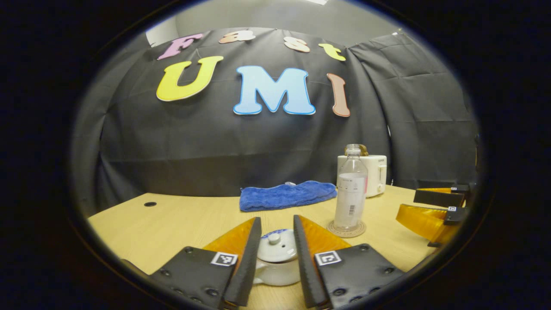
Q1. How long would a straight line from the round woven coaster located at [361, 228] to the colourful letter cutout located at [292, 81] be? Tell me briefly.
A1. ~74.2cm

